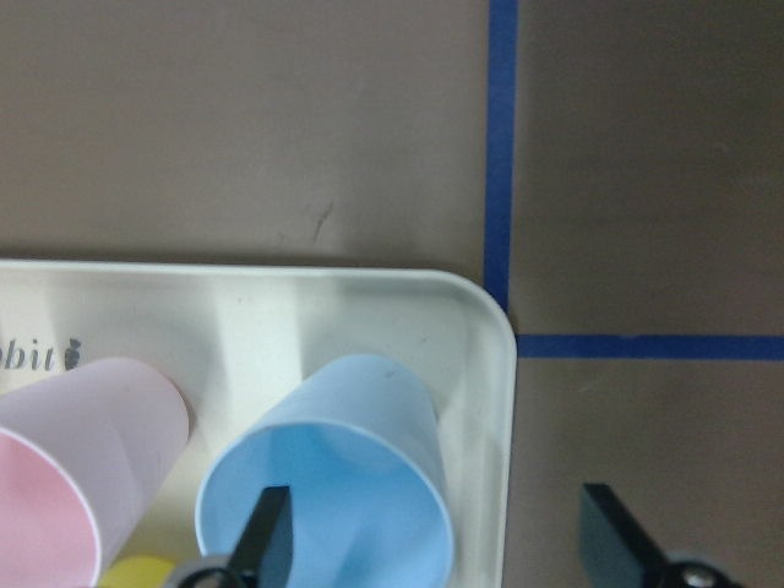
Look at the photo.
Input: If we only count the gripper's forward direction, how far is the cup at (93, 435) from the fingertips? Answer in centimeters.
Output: Roughly 2.9 centimeters
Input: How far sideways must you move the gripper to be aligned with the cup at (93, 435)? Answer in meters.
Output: 0.112 meters to the left
